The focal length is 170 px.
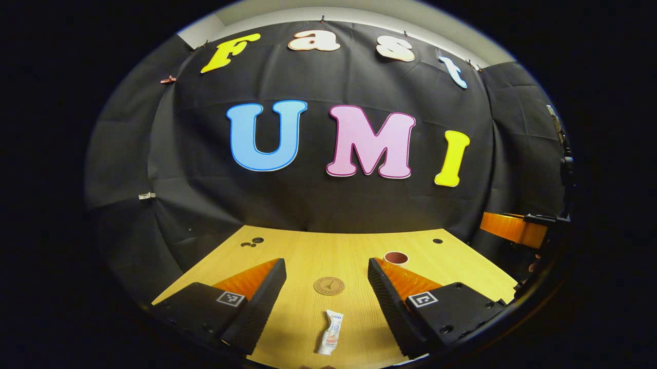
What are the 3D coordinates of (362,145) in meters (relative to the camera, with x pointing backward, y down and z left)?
(-0.616, -0.197, -0.133)

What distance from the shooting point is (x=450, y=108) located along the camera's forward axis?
535 millimetres

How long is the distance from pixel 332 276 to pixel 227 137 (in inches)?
28.62

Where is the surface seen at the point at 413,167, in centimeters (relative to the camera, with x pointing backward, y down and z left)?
(-64.2, -10.9, -37.1)

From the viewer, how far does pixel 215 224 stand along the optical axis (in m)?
0.675

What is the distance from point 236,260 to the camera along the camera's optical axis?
18.19 inches

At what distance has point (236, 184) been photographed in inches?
25.81

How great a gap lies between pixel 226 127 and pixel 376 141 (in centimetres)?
63.6

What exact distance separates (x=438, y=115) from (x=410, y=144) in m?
0.236

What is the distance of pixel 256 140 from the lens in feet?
1.930

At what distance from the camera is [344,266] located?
506 millimetres

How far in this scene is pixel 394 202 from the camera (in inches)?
27.36

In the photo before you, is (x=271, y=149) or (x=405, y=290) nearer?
(x=405, y=290)

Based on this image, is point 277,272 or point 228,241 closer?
point 277,272

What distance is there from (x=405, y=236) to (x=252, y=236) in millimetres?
721

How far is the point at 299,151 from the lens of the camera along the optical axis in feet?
2.039

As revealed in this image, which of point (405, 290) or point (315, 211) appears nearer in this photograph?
point (405, 290)
